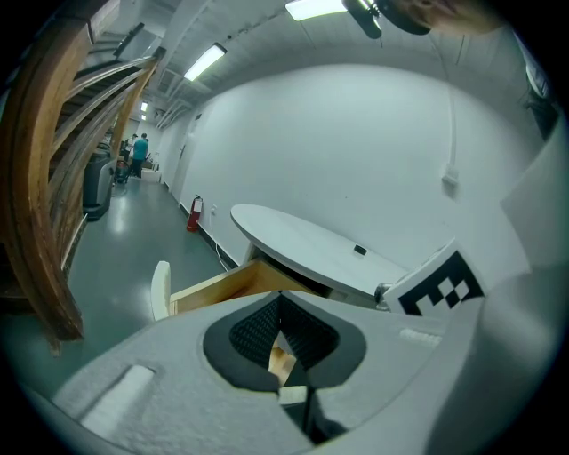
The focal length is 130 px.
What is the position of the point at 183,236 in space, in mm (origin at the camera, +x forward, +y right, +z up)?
(1407, -1215, -129)

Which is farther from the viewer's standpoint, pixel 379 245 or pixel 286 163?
pixel 286 163

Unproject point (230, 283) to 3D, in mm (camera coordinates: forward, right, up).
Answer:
(313, -135, -147)

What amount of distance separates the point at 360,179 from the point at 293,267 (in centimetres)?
71.5

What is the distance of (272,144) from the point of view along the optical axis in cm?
100.1

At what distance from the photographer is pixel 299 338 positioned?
0.257 feet

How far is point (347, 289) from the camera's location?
0.189 m

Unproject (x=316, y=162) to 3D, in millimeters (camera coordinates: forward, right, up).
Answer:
(816, 211, 420)

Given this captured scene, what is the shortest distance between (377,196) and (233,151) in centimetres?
137.2

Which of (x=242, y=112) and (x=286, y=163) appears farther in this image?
(x=242, y=112)

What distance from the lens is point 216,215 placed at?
4.525 ft

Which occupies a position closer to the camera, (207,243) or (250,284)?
(250,284)

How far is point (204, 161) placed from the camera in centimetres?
160.5

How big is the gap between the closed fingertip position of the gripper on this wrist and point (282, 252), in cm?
10.8

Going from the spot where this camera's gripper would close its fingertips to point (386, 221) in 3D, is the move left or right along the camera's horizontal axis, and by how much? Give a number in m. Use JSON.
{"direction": "right", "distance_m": 0.535}

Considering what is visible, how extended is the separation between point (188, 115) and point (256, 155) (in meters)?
3.478

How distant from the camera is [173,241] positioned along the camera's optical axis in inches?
49.54

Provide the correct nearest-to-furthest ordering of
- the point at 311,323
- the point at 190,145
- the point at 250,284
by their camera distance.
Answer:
the point at 311,323
the point at 250,284
the point at 190,145

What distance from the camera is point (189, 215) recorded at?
59.05 inches

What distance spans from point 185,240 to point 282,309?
5.628ft

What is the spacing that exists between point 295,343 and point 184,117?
16.337 feet

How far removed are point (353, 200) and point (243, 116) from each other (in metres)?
1.482

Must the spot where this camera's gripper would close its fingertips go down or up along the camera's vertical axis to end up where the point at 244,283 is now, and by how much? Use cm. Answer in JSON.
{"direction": "down", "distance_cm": 12.4}

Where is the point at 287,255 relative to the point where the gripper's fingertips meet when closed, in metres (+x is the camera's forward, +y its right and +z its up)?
(0.105, -0.002, 0.006)

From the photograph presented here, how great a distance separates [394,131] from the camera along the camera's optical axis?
1.823 ft

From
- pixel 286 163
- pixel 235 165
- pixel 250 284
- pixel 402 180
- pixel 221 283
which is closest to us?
pixel 221 283

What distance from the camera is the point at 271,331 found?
8.7 cm
